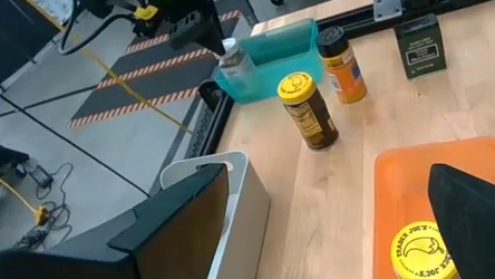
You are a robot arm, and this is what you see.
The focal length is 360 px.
(1) If someone viewed this photo upside down, would the yellow lid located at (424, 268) look higher than the yellow-lidded jar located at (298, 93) to them?
Solution: yes
(2) If the wrist camera were rolled a half turn about its viewing axis before the shot, which side of the yellow-lidded jar would the yellow lid appear on, right or left?
Solution: left
(3) If the yellow lid is towed to the right on screen, is it being pulled toward the yellow-lidded jar?
Solution: no
(4) Would the lens need a longer focus distance for the yellow-lidded jar than for the yellow lid?
Solution: yes
(5) If a level laser beam moves upward across the image from its bottom, which of the yellow lid or the yellow-lidded jar does it cross first?
Solution: the yellow lid
(6) Would the yellow lid need a longer hook than the yellow-lidded jar to pull it in to the camera?
Solution: no
